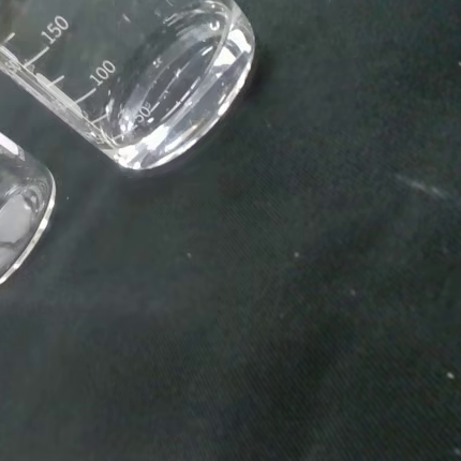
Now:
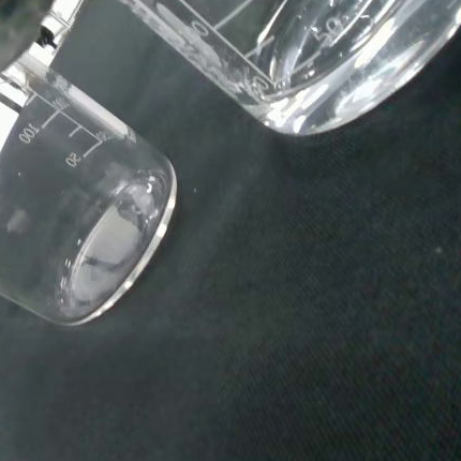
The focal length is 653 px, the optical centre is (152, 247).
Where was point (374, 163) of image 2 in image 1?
[171, 196]
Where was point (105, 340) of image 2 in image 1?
out of view
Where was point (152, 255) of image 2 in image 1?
[36, 244]
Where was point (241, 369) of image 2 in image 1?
[83, 325]
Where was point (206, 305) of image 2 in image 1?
[67, 283]
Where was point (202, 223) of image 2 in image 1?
[70, 224]
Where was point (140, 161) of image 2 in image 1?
[28, 171]
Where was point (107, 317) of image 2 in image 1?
[0, 290]
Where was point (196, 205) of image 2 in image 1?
[68, 209]
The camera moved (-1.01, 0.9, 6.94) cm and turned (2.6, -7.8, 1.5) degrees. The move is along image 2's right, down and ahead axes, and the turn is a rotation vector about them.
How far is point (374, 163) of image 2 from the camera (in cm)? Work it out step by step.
Match in image 1: (171, 196)
Lens distortion: small
With the camera's turn undone = (171, 196) rotated by (-2.6, 7.8, -1.5) degrees = (260, 224)
Shift in x = 260 - 374 = -114 px
Pixels from centre = 260 - 152 = 108 px
Depth = (focal length * move right - pixels from centre * move ahead) / shift = (653 * (-1.01) - 108 * 6.94) / (-114) = (-659.53 - 749.52) / (-114) = -1409.05 / (-114) = 12.4 cm
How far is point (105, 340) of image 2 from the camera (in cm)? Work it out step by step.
Match in image 1: out of view, so can't triangulate
Depth ~ 17.7 cm
